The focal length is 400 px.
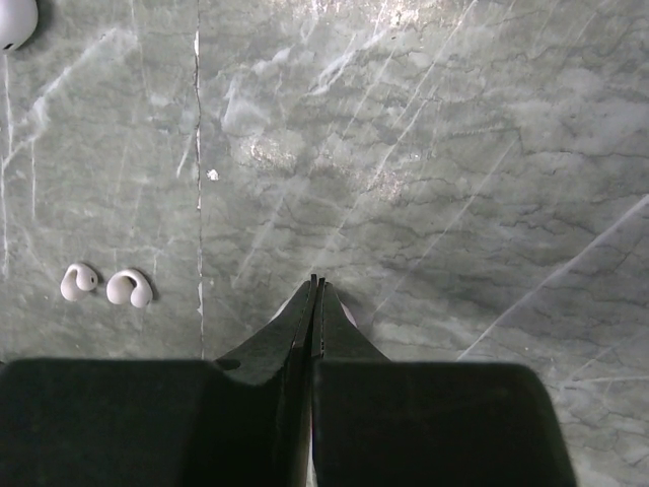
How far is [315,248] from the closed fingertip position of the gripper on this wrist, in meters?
0.04

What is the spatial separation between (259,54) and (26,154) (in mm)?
183

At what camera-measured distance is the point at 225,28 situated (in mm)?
159

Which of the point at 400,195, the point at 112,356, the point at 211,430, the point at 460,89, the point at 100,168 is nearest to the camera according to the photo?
the point at 211,430

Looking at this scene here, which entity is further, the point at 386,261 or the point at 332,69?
the point at 386,261

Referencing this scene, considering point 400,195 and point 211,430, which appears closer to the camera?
point 211,430

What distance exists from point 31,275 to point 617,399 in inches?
14.45

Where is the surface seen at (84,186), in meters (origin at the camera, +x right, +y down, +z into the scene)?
(-0.145, -0.032, 0.232)

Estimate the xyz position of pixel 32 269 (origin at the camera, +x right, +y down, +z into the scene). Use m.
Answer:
(-0.222, 0.021, 0.293)

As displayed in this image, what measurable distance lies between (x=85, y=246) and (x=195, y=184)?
112mm

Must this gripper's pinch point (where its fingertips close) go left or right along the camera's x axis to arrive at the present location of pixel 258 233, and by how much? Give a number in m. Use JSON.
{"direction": "left", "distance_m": 0.030}

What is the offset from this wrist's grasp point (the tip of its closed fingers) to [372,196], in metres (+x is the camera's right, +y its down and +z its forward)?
(0.022, -0.036, 0.011)

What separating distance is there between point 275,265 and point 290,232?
0.83 inches

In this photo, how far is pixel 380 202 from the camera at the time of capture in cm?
16.0

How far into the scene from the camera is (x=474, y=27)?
0.409 ft

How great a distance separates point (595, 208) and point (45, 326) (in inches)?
14.95

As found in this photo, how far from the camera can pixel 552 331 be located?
0.15 m

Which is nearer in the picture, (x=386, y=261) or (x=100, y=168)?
(x=386, y=261)

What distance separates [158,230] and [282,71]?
4.60 inches

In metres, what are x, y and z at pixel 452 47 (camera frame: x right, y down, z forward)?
(0.039, -0.063, 0.129)

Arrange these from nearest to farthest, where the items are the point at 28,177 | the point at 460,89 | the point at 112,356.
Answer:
1. the point at 460,89
2. the point at 28,177
3. the point at 112,356

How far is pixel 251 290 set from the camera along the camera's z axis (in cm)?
20.8

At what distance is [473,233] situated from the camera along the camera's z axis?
0.490 feet

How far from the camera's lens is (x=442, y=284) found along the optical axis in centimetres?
16.2

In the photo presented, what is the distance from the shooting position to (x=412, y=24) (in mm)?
132

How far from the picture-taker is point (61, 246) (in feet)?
0.87

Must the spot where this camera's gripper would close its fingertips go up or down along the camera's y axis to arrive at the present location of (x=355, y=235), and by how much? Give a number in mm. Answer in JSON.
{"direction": "up", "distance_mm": 21}
